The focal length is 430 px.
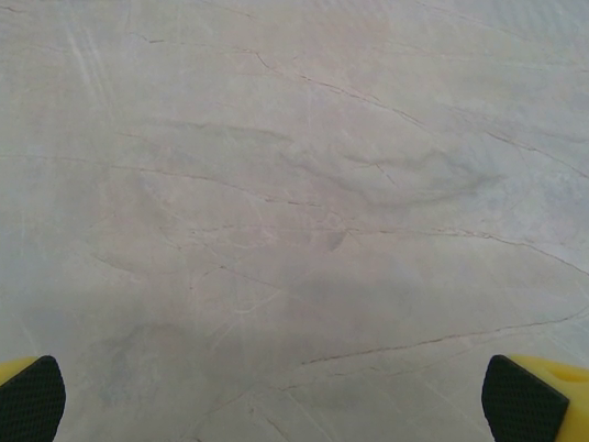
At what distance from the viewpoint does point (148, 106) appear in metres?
0.223

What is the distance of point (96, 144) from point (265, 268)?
11.0 cm

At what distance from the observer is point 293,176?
0.198m

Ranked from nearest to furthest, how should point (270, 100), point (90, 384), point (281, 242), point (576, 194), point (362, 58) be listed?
point (90, 384), point (281, 242), point (576, 194), point (270, 100), point (362, 58)

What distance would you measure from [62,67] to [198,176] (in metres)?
0.123

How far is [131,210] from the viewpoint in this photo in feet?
0.601

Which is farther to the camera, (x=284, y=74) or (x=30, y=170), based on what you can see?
(x=284, y=74)

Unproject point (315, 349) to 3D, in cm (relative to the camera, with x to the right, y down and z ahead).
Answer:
(0.7, 4.4, 15.1)

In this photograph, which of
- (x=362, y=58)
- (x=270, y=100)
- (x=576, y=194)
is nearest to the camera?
(x=576, y=194)

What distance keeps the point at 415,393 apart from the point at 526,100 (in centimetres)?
17.4

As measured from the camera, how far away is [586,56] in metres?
0.261

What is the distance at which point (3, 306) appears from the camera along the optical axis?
15.5 centimetres

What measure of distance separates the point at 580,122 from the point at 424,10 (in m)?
0.123

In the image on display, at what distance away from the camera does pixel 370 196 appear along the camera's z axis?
0.633 feet

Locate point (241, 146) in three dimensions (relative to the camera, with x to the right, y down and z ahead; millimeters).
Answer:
(-26, -36, 208)

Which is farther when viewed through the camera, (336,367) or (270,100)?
(270,100)

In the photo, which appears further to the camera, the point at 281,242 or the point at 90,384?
the point at 281,242

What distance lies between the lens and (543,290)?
168mm

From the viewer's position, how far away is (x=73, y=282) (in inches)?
6.38

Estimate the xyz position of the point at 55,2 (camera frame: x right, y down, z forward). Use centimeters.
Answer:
(-16.6, -15.1, 28.5)

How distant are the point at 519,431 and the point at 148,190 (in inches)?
6.33

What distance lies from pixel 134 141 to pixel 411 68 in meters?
0.158

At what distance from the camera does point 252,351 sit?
0.149 metres
